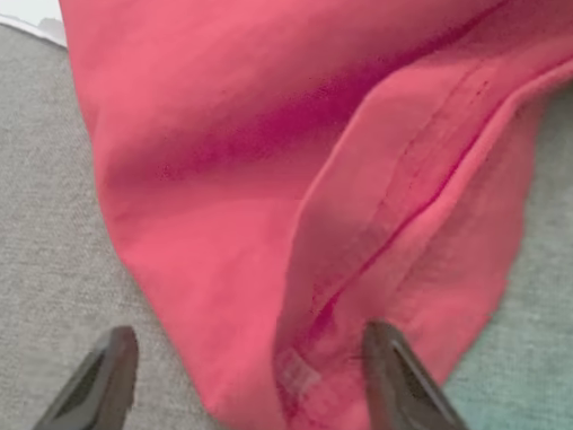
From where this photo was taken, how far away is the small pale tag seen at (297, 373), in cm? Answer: About 10 cm.
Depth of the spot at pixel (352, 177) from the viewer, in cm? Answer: About 11 cm.
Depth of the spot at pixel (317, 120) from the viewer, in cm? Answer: About 13 cm.
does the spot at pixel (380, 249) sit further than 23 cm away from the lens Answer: No.
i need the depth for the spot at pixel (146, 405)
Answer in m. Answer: About 0.11 m.
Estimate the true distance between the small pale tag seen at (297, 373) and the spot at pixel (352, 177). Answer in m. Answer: About 0.04 m.
